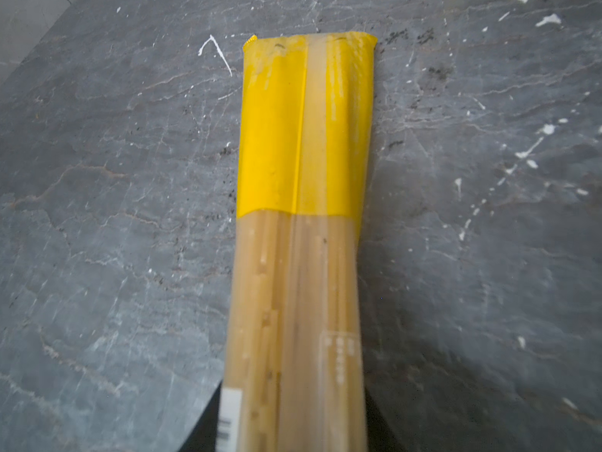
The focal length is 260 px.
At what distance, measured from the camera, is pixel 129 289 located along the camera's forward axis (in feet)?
0.535

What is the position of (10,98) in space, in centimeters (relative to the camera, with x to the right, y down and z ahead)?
(-38.5, -15.9, 32.9)

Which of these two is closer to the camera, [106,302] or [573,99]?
[573,99]

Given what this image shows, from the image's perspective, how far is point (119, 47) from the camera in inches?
11.43

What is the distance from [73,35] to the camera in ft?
1.130

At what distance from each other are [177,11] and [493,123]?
0.328 metres

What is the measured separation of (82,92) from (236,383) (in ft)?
1.170

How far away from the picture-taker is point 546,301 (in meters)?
0.106

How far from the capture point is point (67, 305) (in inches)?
6.80

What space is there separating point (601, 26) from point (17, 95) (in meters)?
0.566

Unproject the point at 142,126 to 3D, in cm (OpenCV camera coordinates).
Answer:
(-14.0, -8.2, 22.3)

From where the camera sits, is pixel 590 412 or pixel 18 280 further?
pixel 18 280

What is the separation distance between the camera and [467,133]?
14.0 centimetres

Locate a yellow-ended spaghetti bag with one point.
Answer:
(300, 155)

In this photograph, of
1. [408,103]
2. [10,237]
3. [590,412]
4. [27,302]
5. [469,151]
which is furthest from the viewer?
[10,237]

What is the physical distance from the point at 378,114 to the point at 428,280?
0.318ft

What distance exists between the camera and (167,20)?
0.281 meters

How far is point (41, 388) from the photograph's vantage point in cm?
15.5
